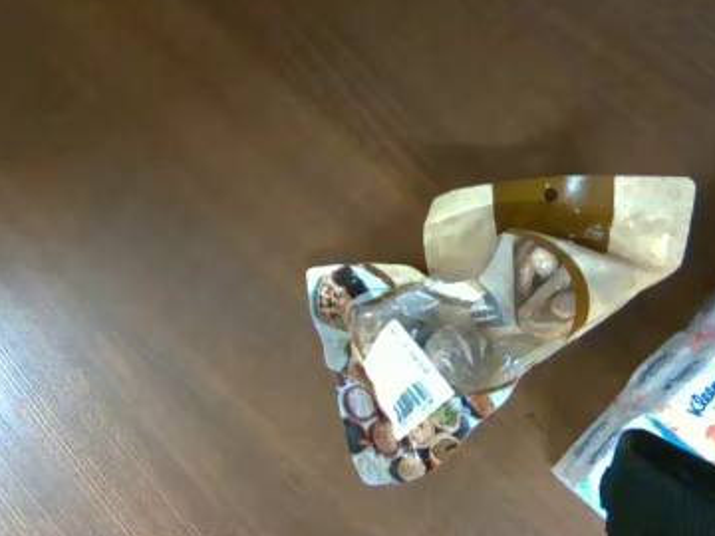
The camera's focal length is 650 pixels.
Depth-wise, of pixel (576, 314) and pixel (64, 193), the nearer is pixel (576, 314).
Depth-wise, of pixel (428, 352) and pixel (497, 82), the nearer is pixel (428, 352).
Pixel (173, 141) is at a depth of 430 millimeters.
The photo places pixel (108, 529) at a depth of 393 millimeters.
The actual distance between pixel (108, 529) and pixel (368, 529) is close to 162 millimeters.
